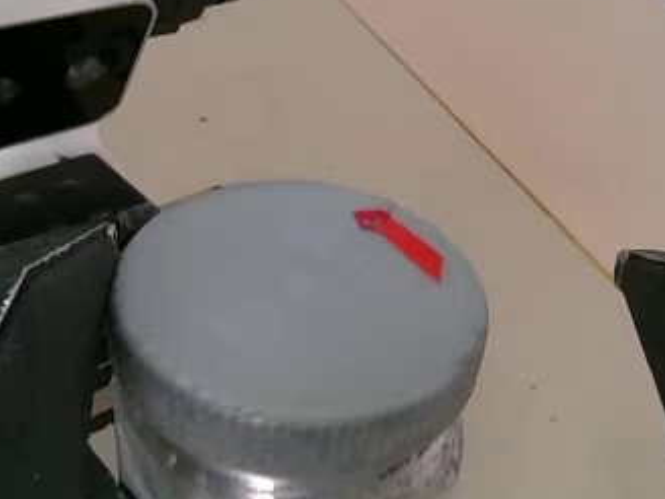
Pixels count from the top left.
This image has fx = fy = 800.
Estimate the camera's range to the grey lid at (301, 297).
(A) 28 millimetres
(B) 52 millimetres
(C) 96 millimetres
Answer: (C) 96 millimetres
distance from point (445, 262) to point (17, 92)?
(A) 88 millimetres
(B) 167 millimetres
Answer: (A) 88 millimetres
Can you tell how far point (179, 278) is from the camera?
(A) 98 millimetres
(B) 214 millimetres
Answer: (A) 98 millimetres
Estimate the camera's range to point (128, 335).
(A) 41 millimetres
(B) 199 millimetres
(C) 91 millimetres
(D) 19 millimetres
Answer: (C) 91 millimetres
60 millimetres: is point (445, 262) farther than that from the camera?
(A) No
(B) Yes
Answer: (B) Yes
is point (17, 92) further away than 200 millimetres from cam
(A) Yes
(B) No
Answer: (B) No
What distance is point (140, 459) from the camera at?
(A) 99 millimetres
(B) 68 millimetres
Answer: (A) 99 millimetres
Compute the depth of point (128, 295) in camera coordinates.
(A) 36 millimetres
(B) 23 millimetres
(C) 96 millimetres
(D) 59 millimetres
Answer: (C) 96 millimetres
